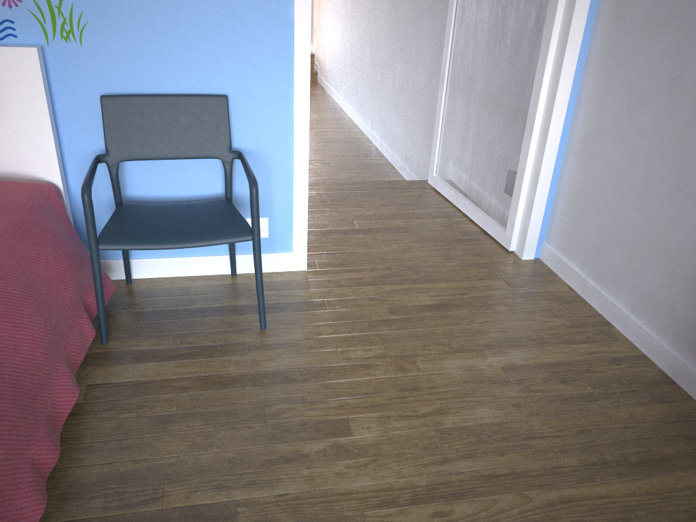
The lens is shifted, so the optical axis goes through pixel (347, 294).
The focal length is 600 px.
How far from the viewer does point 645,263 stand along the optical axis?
1949mm

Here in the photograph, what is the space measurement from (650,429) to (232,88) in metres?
1.64

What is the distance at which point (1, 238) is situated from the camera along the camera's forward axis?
1511 mm

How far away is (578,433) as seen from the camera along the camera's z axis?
160 cm

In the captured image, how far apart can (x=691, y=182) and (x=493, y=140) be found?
3.50 ft

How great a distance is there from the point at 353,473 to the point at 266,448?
0.23 metres

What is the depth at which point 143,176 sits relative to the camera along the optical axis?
2.08m

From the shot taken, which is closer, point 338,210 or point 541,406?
point 541,406

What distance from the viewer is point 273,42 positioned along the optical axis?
6.42ft

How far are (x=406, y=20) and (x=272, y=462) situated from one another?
3.61m

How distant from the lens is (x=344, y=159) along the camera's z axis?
472cm

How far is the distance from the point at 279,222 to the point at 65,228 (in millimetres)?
738

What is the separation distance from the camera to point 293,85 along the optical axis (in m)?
2.04

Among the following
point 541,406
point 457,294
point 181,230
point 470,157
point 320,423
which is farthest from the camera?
point 470,157

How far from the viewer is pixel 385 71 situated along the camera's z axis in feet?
15.5

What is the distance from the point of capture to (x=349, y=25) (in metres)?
5.88

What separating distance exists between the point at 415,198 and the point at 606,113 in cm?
121

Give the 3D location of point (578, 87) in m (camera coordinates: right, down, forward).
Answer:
(0.86, -0.77, 2.25)

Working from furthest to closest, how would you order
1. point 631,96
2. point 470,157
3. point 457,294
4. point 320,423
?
point 470,157 → point 457,294 → point 631,96 → point 320,423

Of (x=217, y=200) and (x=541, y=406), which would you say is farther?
(x=217, y=200)

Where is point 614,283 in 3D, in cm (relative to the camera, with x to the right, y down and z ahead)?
(93, -4, 211)

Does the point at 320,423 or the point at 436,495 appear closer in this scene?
the point at 436,495

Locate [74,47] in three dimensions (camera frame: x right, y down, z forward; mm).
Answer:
(-840, -758, 1849)
